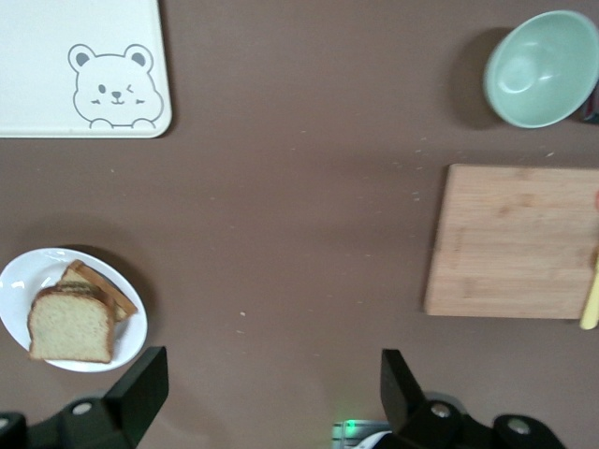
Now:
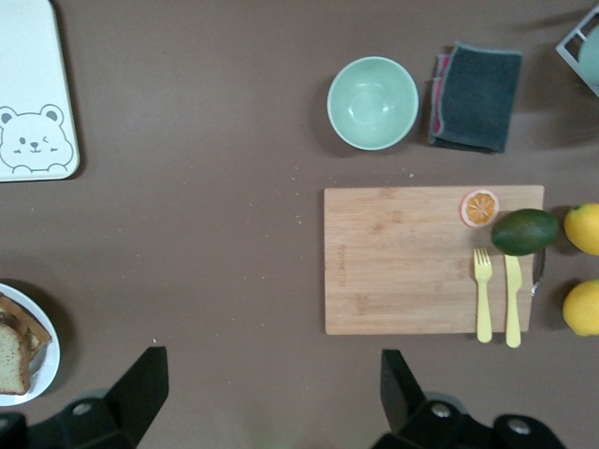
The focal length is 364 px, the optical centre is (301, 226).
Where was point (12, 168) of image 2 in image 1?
[89, 122]
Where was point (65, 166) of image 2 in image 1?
[153, 123]
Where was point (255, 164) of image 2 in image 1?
[378, 131]
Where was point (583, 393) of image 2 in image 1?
out of view
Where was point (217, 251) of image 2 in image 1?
[322, 225]
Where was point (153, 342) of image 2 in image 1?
[242, 316]
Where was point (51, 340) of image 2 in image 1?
[137, 312]
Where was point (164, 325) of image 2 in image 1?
[255, 299]
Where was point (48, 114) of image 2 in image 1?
[134, 57]
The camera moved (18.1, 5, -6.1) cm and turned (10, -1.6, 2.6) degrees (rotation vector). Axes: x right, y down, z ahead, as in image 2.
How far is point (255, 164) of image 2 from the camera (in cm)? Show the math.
Match in image 1: (378, 131)
Lens distortion: small
Corrected for the turn = (378, 131) rotated by (-10, 1.6, -2.6) degrees = (383, 193)
Disparity in x = 383 - 255 = 128 px
Pixels from centre = 383 - 301 = 82 px
Depth = (focal length * move right - pixels from centre * move ahead) / disparity = (364 * 18.1 - 82 * (-6.1)) / 128 = (6588.4 - (-500.2)) / 128 = 7088.6 / 128 = 55.4 cm
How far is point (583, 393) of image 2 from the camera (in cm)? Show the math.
Match in image 1: out of view, so can't triangulate
Estimated depth ~ 61.2 cm
